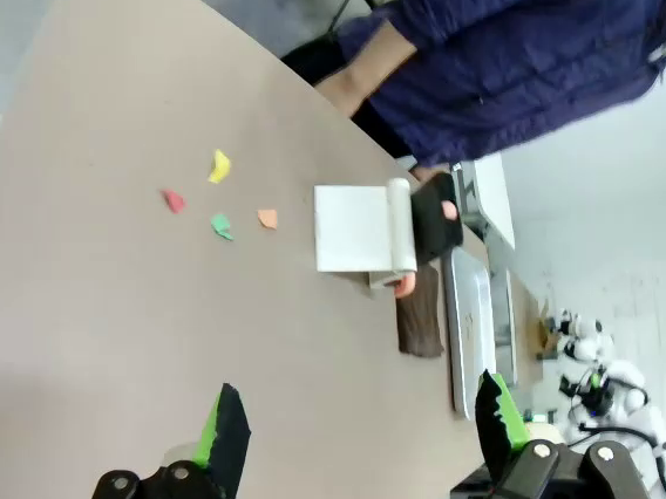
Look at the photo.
**Question:** I want to know how far the surface at <657, 191> is from the camera. Tell me briefly.
**Answer:** The camera is separated from the surface at <657, 191> by 325.2 centimetres.

**Question:** I want to know how far the surface at <538, 378> is from the camera. Tell me briefly.
**Answer:** The camera is separated from the surface at <538, 378> by 264.8 centimetres.

**Question:** I want to know how far the surface at <617, 433> is from the camera. Tell me briefly.
**Answer:** The camera is separated from the surface at <617, 433> by 83.6 centimetres.

**Question:** I want to know how far the surface at <96, 169> is from the camera. Tell me briefly.
**Answer:** The camera is separated from the surface at <96, 169> by 26.6 centimetres.

**Question:** I want to know how far the surface at <576, 351> is from the camera. Tell me briefly.
**Answer:** The camera is separated from the surface at <576, 351> by 194.8 centimetres.

